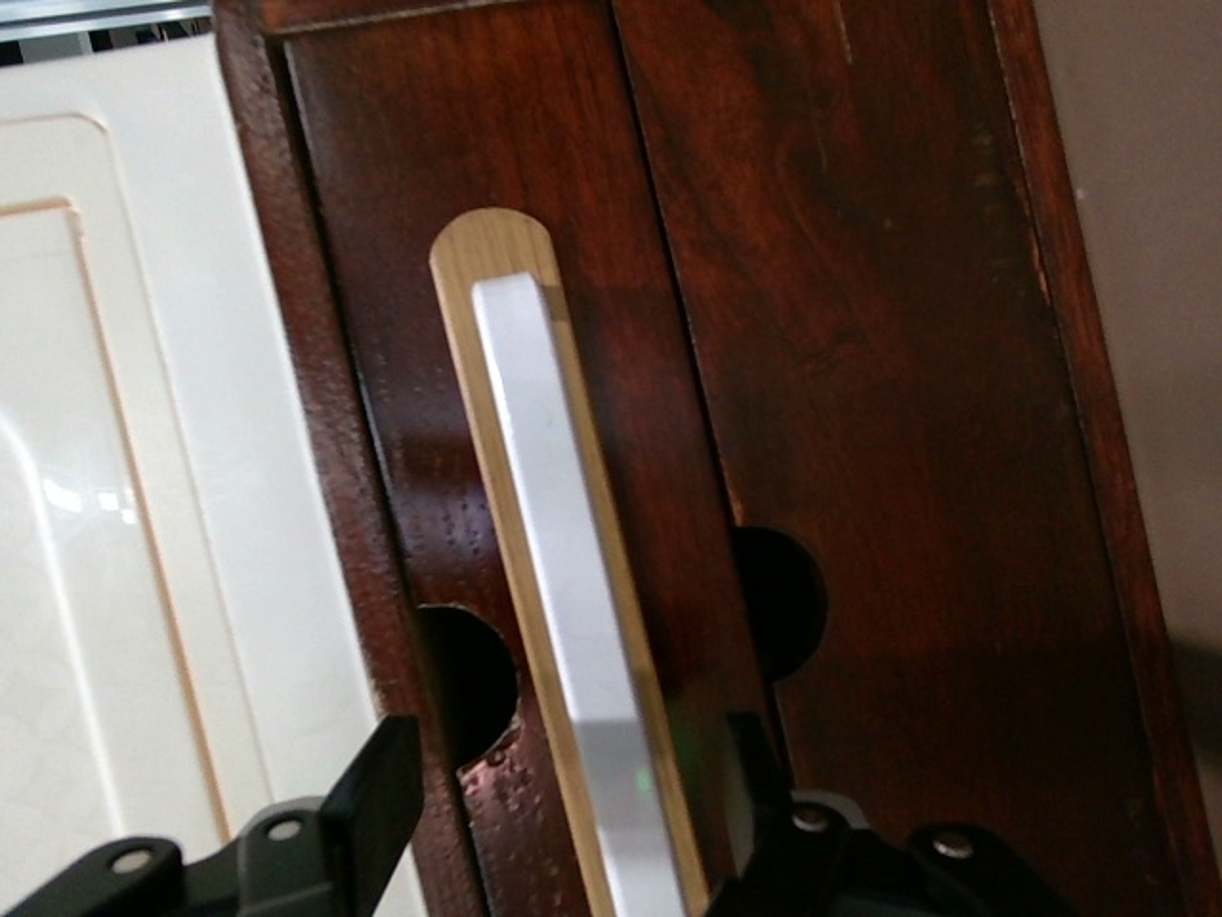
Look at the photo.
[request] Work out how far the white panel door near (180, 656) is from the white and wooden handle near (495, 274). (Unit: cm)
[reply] 11.8
